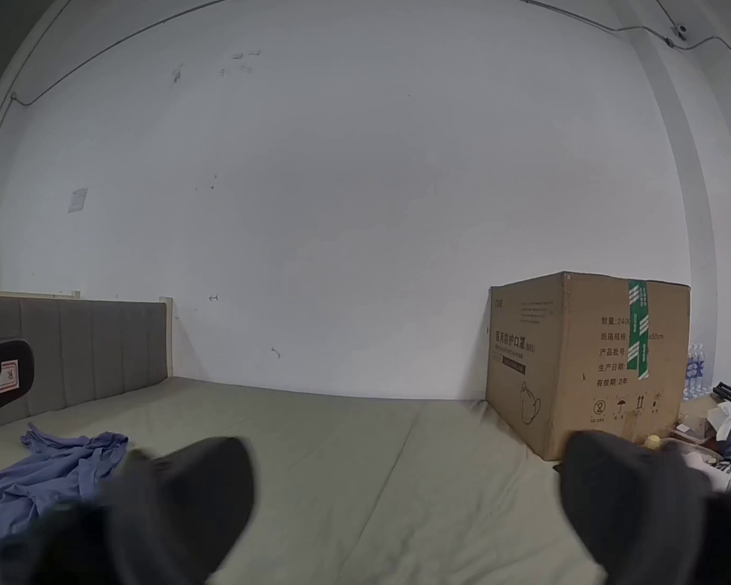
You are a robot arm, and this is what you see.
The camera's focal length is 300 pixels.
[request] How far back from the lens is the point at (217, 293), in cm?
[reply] 134.0
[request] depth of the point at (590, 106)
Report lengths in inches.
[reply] 48.6
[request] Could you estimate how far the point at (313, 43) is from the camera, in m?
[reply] 1.394
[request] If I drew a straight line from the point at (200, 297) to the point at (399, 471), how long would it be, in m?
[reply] 1.206
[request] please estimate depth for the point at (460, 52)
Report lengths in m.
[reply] 1.318
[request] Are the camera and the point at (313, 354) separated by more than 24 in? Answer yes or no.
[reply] yes
